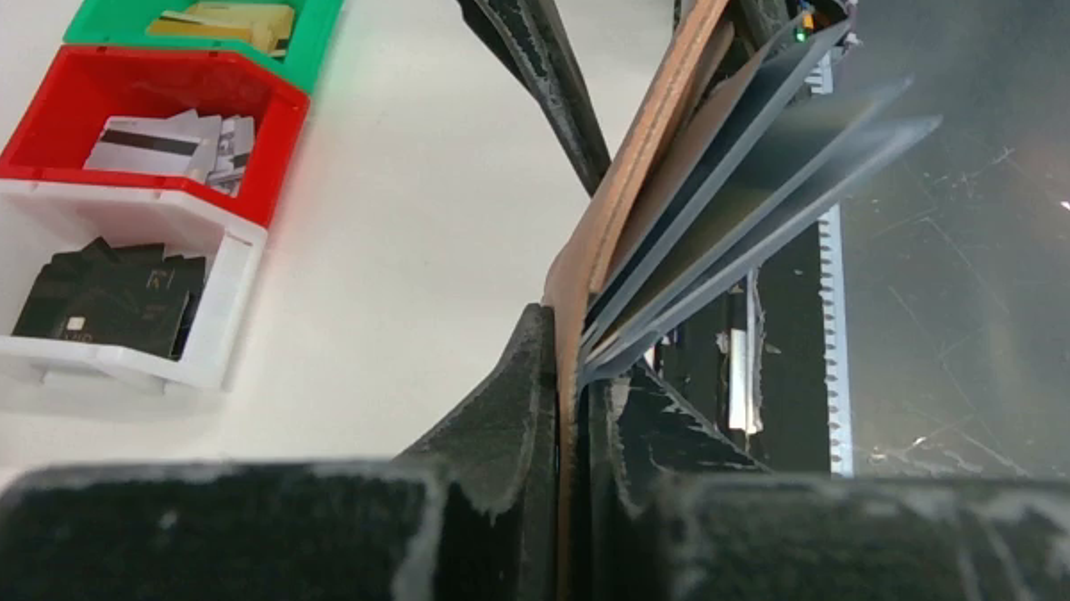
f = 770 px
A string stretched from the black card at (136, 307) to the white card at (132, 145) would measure 14.5 cm.
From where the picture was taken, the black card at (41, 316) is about 53.3 cm away.
